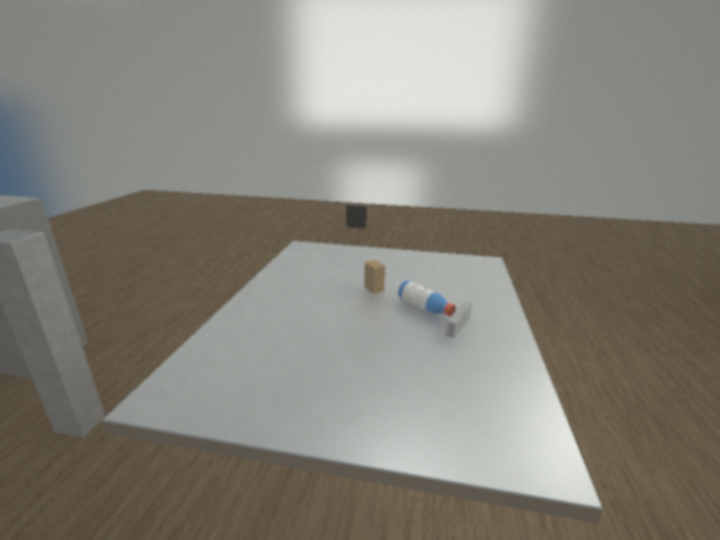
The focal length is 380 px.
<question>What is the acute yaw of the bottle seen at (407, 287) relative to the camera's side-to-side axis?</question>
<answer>48 degrees</answer>
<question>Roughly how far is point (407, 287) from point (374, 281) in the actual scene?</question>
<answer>9 cm</answer>
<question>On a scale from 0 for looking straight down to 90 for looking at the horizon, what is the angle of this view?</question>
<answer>66 degrees</answer>
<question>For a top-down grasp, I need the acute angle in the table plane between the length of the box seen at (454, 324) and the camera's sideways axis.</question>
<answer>57 degrees</answer>
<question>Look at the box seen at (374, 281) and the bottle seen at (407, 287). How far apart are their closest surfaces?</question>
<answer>6 cm</answer>
